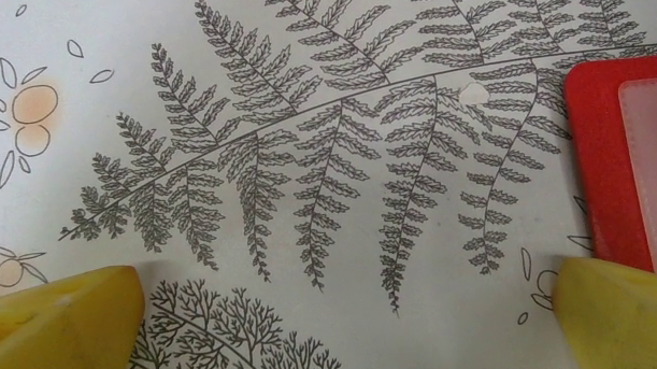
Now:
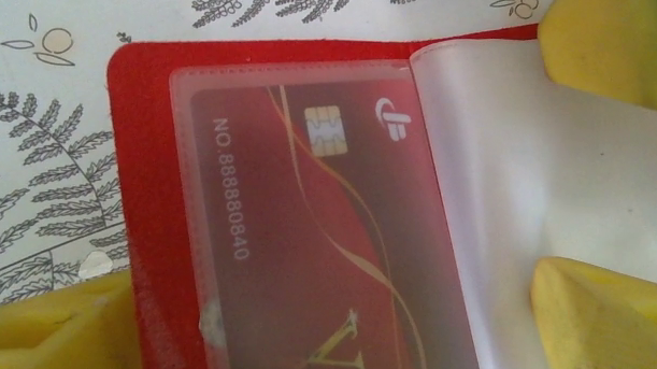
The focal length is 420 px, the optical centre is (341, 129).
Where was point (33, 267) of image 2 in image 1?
[420, 87]
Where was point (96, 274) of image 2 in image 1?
[474, 103]
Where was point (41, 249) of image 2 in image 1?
[426, 73]
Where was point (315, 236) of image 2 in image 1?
out of view
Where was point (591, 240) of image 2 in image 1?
out of view
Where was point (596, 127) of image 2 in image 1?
out of view
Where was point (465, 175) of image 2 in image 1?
out of view
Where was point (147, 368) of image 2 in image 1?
on the gripper
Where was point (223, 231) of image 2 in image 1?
out of view
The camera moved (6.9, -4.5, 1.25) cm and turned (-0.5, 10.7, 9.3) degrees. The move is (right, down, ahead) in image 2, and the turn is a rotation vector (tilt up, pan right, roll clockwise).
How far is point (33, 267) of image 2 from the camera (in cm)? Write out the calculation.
In image 1: (420, 87)
Lens distortion: small
Without the rotation = (420, 87) rotated by (0.5, -10.7, -9.3) degrees = (333, 78)
Disparity in x = 333 - 33 = 300 px
Pixels from centre = 333 - 341 = -8 px
Depth = (focal length × move right - pixels from centre × move ahead) / disparity = (420 × 6.9 - (-8) × 1.25) / 300 = (2898 - (-10)) / 300 = 2908 / 300 = 9.7 cm
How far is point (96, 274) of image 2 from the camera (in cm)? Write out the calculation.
In image 1: (474, 103)
Lens distortion: small
Without the rotation = (474, 103) rotated by (0.5, -10.7, -9.3) degrees = (386, 86)
Disparity in x = 386 - 96 = 290 px
Pixels from centre = 386 - 341 = 45 px
Depth = (focal length × move right - pixels from centre × move ahead) / disparity = (420 × 6.9 - 45 × 1.25) / 290 = (2898 - 56.25) / 290 = 2841.75 / 290 = 9.8 cm
